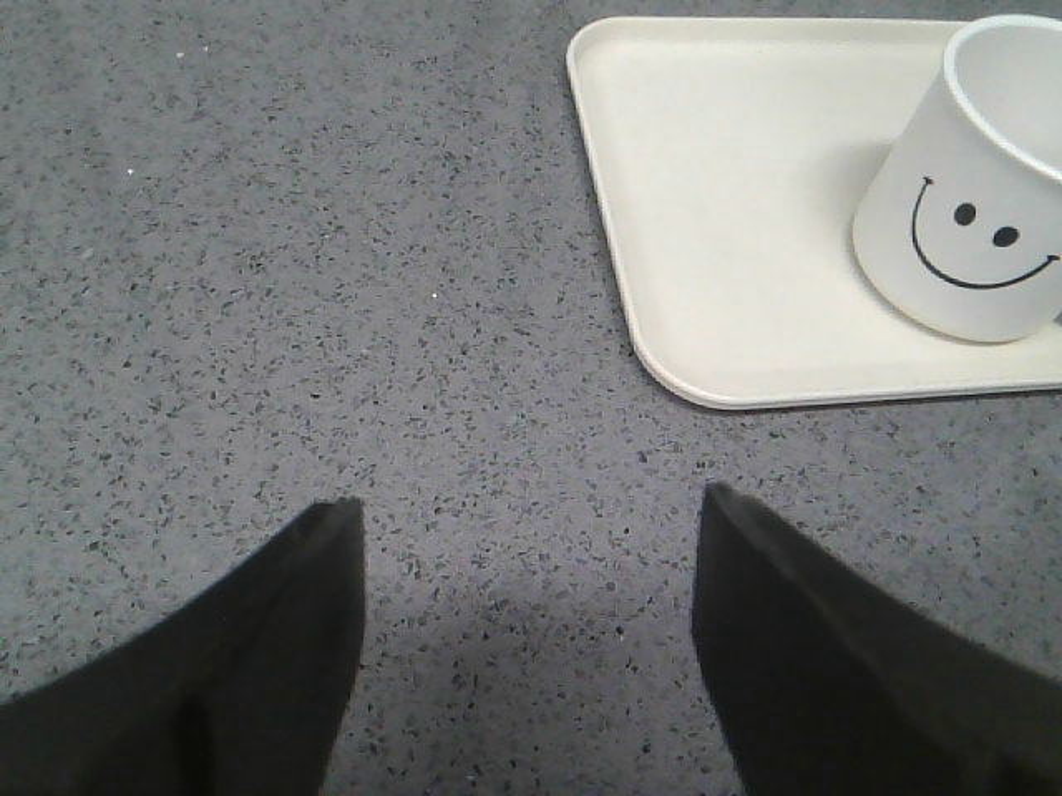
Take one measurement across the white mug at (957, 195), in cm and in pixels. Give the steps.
True size ≈ 10.9 cm
Edges: (957, 33), (957, 335)
Apparent size = 335 − 33 = 302 px
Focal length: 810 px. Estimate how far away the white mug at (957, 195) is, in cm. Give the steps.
Distance = focal length × true size / apparent size = 810 × 10.9 / 302 = 29.2 cm
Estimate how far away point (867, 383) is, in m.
0.308
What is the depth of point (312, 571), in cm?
9.6
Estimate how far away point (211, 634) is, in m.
0.079
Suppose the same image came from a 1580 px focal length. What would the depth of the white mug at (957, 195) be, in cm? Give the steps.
Distance = focal length × true size / apparent size = 1580 × 10.9 / 302 = 57.0 cm
